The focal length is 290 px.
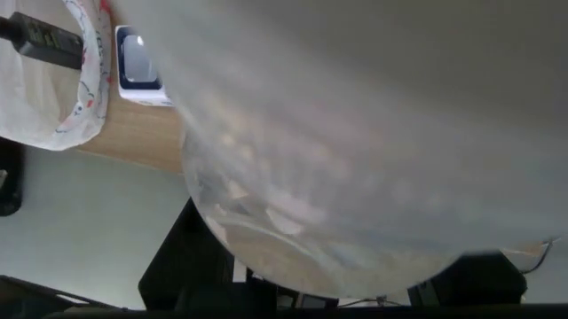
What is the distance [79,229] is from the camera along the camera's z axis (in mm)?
1599

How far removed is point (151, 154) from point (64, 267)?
1.656 meters

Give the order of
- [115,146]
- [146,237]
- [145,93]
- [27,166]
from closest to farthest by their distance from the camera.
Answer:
[145,93]
[115,146]
[146,237]
[27,166]

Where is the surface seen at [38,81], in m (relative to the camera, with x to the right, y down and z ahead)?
(-0.461, -0.147, 0.545)

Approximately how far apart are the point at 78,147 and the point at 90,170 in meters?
1.241

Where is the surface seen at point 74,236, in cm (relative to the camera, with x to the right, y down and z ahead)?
(-116.9, 43.7, 161.4)

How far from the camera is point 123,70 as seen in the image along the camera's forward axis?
0.430 metres

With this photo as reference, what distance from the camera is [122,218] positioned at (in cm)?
150.3

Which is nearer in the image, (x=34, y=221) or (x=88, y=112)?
(x=88, y=112)

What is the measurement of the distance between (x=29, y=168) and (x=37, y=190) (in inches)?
5.88

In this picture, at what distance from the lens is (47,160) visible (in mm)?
1708

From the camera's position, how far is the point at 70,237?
1621 millimetres

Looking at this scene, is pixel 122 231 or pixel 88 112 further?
pixel 122 231

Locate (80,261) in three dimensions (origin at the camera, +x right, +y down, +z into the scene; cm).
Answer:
(-112.1, 57.6, 159.6)

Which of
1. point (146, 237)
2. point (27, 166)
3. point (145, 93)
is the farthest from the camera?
point (27, 166)

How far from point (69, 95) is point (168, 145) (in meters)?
0.253

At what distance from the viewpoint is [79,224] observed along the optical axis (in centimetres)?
160.0

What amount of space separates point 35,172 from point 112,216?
2.192ft

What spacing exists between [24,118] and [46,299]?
12.16 inches

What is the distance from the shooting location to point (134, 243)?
1.477 metres

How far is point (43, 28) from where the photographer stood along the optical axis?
477 mm

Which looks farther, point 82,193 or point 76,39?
point 82,193

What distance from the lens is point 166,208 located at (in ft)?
4.681
